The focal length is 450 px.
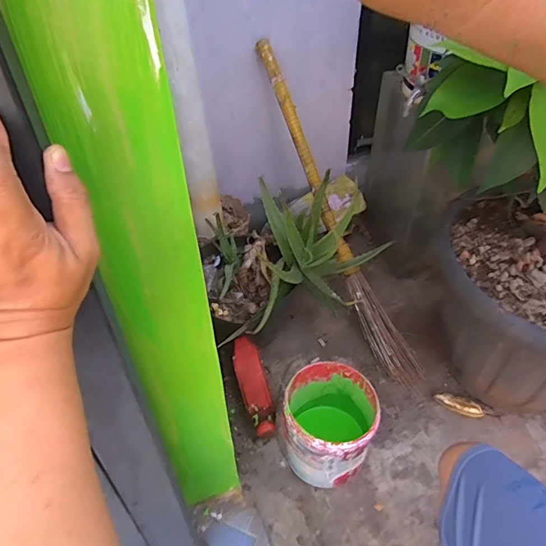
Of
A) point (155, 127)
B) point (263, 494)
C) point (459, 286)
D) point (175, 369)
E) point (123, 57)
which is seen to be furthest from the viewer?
point (263, 494)

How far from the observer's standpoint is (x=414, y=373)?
1074 millimetres

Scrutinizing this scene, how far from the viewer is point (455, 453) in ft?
2.349

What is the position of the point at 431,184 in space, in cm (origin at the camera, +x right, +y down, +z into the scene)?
(40.6, -22.7, 112.3)

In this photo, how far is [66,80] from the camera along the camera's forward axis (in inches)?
13.08

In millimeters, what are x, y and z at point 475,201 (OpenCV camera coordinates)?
(448, -157, 962)

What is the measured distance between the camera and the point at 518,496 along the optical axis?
0.583 m

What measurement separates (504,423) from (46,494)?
39.87 inches

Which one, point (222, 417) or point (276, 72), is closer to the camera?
point (222, 417)

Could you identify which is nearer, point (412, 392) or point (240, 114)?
point (412, 392)

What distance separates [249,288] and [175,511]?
55.9cm

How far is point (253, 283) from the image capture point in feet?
3.626

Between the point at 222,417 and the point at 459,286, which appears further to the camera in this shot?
the point at 459,286

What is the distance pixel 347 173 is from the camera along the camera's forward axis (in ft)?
4.515

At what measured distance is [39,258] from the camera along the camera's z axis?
27.4cm

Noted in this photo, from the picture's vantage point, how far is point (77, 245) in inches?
11.59

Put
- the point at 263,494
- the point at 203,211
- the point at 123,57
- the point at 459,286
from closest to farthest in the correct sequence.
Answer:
the point at 123,57 → the point at 459,286 → the point at 263,494 → the point at 203,211

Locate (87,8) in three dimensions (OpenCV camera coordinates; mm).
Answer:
(-125, -179, 308)

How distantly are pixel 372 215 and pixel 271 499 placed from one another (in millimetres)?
867

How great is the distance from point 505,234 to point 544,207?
0.285 m

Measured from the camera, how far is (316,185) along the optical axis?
1.111 m

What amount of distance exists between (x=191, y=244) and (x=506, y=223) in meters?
0.760

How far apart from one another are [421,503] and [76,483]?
2.729ft
